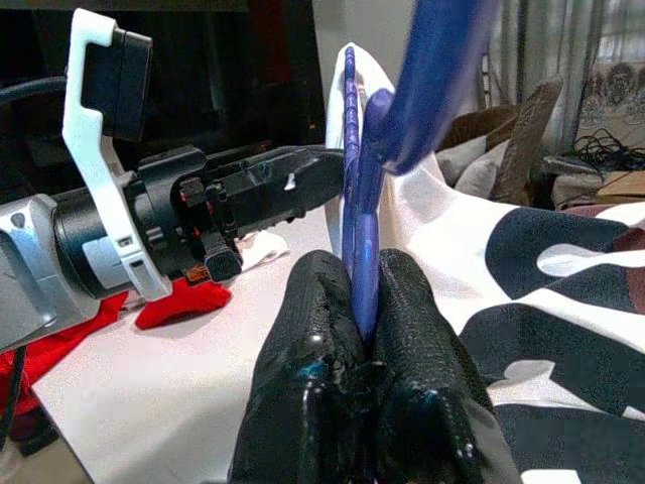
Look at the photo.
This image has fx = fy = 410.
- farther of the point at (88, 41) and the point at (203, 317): the point at (203, 317)
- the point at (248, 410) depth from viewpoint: 6.3 cm
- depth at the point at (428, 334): 6.4 cm
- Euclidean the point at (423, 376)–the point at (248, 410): 2.7 cm
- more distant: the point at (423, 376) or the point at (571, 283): the point at (571, 283)
